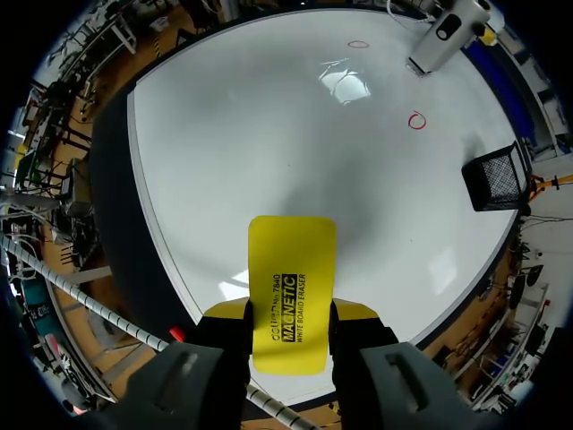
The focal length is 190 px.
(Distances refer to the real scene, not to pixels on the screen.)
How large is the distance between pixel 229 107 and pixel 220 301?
0.217 metres

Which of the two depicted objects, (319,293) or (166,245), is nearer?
(319,293)

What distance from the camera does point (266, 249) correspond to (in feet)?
0.312

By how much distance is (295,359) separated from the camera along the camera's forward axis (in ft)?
0.295

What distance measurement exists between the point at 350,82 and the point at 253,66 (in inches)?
5.07

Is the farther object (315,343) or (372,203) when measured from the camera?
(372,203)

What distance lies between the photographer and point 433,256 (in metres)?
0.181

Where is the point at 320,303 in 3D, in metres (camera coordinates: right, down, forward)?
(0.015, 0.045, 0.093)

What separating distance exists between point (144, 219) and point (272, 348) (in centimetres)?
20.5

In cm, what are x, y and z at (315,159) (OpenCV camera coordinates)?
(2.5, -6.0, 18.3)

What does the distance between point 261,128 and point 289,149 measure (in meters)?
0.039

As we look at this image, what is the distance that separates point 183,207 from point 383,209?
0.213 metres

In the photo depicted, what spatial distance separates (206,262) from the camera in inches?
7.03

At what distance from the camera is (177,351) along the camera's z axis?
0.156 feet

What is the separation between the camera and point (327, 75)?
18.7 centimetres

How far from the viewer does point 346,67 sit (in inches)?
7.41

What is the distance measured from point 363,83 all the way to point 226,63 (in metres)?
0.191

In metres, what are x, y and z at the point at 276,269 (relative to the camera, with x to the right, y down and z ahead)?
(-0.008, 0.026, 0.094)

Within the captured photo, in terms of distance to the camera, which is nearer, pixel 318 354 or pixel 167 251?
pixel 318 354

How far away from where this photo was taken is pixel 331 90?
0.612 ft

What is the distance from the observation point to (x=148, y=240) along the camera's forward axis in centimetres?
18.0
